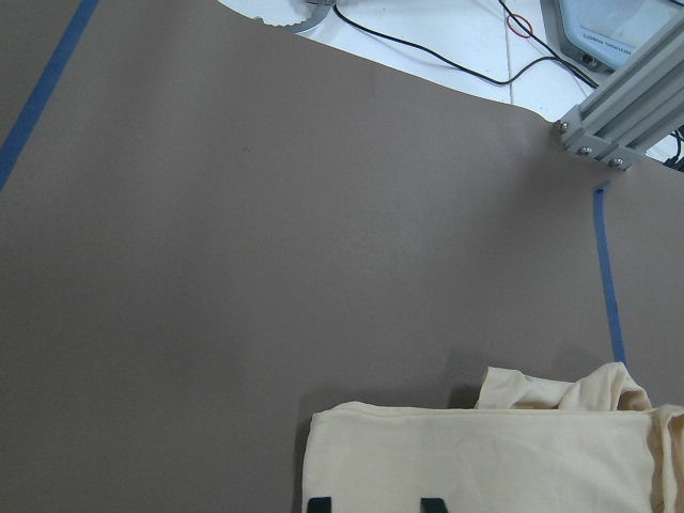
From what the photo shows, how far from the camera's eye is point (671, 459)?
12.65 inches

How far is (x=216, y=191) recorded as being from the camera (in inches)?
11.72

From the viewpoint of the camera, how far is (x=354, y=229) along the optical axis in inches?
12.53

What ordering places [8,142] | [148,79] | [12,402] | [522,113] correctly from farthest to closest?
[522,113] → [148,79] → [8,142] → [12,402]

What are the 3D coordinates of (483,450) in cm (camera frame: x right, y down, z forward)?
(8.0, 10.8, 28.2)

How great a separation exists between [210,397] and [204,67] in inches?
8.53

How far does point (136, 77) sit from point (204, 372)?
19.2 cm

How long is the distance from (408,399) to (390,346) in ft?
0.10

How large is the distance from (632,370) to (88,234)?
357 mm

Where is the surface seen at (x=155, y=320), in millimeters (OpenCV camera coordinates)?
(-96, 31, 255)

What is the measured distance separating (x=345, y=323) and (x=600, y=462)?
0.584 ft

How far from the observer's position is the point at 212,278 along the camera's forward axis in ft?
0.90

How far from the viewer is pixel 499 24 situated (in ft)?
2.15

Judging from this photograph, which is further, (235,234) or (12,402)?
(235,234)

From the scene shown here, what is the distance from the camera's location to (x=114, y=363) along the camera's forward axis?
240 millimetres

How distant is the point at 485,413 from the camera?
0.955ft

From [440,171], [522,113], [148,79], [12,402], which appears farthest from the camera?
[522,113]

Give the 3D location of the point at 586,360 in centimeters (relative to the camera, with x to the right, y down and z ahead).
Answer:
(16.4, 6.8, 33.5)

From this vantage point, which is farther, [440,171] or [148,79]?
[440,171]

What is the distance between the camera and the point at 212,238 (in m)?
0.28

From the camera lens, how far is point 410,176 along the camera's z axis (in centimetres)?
35.2

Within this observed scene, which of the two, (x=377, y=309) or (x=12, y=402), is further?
(x=377, y=309)

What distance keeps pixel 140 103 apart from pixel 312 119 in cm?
11.1
